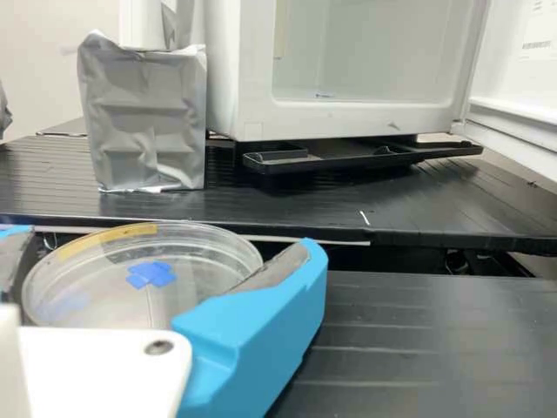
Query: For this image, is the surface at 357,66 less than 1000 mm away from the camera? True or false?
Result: True
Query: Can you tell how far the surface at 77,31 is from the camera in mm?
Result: 778 mm
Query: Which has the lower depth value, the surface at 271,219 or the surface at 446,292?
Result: The surface at 446,292
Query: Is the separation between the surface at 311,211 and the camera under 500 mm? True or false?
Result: True
